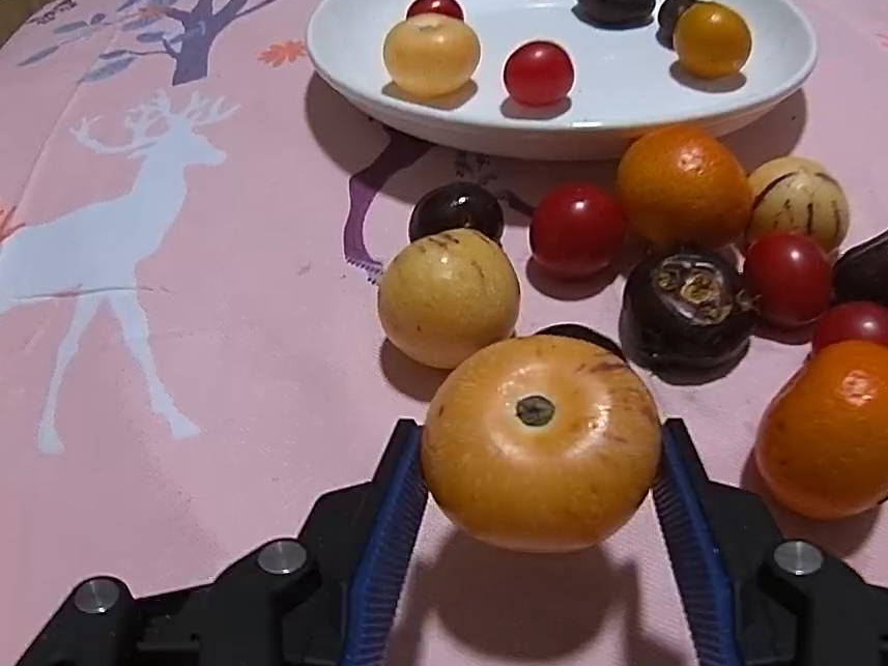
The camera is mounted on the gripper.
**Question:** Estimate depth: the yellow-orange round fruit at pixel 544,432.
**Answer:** About 4.2 in

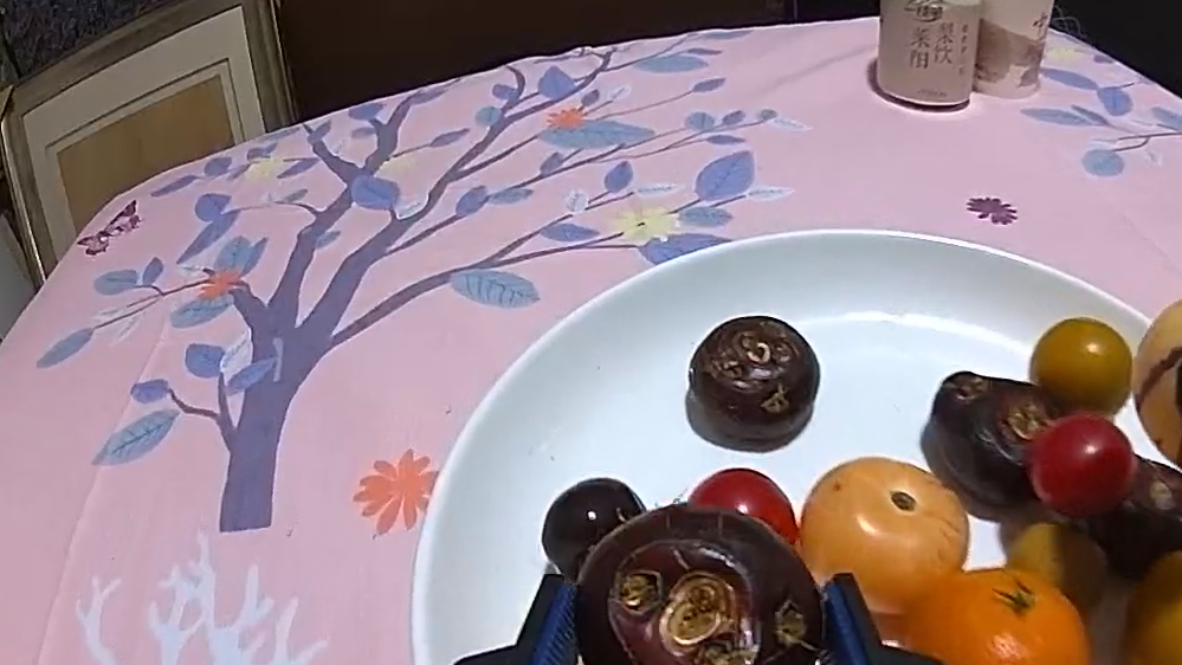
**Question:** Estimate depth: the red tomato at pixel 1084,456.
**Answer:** About 6.7 in

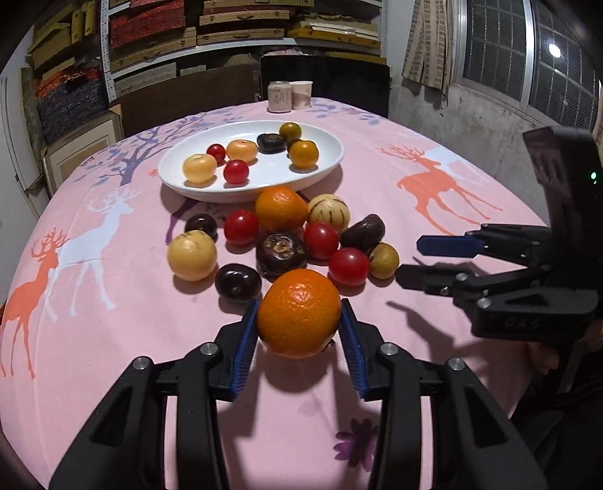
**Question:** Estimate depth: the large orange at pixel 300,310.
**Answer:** About 3.7 in

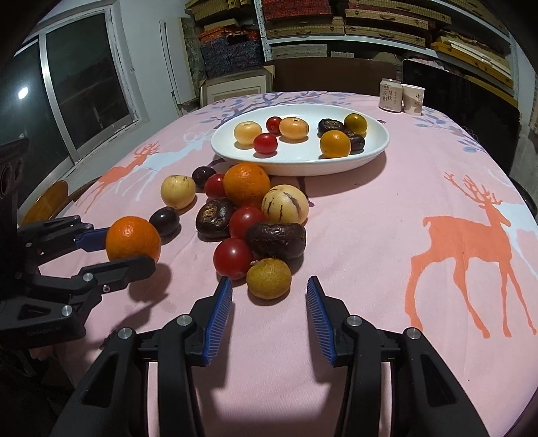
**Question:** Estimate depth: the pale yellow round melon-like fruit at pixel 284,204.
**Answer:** About 6.3 in

